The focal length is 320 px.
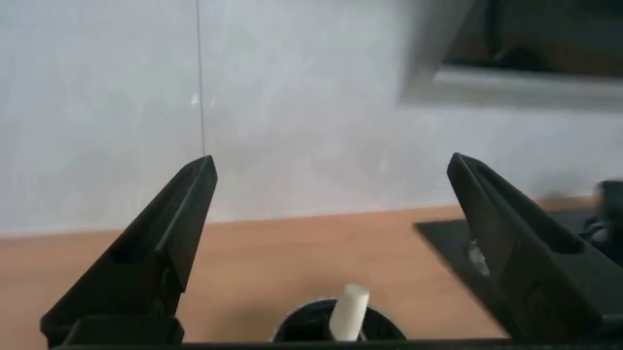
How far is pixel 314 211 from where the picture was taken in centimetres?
84.7

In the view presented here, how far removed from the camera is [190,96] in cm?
61.0

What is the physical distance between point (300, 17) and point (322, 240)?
0.473 meters

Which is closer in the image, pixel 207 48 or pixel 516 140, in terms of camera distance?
pixel 207 48

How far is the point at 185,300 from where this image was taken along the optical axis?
553 millimetres

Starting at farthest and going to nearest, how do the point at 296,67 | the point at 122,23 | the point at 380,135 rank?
the point at 380,135 → the point at 296,67 → the point at 122,23

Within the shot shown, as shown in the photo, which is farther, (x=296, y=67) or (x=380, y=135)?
(x=380, y=135)

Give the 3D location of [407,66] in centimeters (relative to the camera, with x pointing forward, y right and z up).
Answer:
(68.1, 20.8, 24.2)

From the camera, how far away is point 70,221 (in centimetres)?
66.1

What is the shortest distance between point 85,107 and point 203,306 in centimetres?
41.2

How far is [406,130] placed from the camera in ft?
2.288

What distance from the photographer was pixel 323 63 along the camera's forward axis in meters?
0.658

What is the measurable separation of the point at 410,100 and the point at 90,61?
0.630 m

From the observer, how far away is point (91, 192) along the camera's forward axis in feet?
2.114

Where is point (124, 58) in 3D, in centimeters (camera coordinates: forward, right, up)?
(54.3, -32.1, 20.7)

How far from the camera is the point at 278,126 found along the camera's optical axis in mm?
701

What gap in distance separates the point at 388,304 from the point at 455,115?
1.436 ft

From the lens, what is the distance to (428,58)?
2.301ft

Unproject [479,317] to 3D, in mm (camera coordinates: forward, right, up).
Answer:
(469, 251, -207)

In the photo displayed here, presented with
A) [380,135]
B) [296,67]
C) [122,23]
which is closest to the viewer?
[122,23]

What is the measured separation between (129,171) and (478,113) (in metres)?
0.756

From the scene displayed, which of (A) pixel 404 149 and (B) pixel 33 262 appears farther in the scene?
(A) pixel 404 149

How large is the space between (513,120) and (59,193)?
959 millimetres
